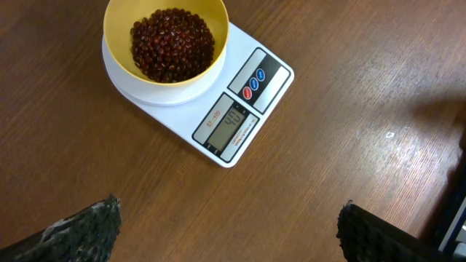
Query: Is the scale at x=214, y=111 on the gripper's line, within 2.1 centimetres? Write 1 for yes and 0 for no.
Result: 0
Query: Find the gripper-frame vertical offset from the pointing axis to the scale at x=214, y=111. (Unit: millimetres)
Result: down by 31 millimetres
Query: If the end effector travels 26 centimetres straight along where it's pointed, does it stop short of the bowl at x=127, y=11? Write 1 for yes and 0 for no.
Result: 0
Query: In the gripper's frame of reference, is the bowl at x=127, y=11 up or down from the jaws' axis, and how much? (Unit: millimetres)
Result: up by 77 millimetres
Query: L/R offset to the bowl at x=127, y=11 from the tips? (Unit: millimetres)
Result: left by 110 millimetres
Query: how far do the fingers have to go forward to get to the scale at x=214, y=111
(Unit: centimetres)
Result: 19.4 centimetres
